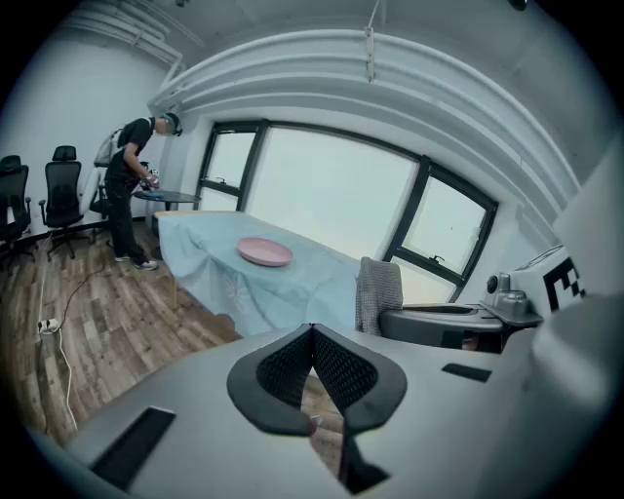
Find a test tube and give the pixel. not found
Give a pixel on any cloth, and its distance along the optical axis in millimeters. [379, 293], 134 mm
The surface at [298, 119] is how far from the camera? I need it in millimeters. 1182
